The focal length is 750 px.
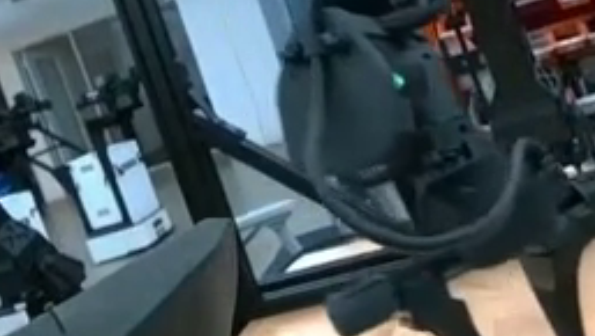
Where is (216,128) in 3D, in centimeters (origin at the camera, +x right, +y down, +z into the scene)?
(-8.2, -4.2, 79.0)

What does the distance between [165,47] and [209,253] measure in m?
0.703

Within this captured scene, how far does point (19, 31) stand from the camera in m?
4.700

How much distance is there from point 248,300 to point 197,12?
13.563ft

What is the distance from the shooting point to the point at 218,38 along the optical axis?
480.1cm

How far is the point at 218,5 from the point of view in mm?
4766

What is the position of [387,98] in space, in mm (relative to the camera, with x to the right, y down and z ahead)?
(41, -31, 331)

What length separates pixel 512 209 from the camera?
0.344m

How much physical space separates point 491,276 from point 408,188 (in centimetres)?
37.2

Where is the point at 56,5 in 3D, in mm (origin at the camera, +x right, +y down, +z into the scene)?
(-1463, -998, 4661)

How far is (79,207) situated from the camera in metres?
3.818

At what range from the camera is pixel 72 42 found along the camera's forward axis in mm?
4666

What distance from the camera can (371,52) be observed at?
33.5 cm

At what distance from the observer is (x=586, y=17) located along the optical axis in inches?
81.24

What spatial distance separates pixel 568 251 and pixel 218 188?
466 mm

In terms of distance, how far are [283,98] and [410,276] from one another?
118 mm

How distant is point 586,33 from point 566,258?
186.9 centimetres

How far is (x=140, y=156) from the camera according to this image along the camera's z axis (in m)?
3.745
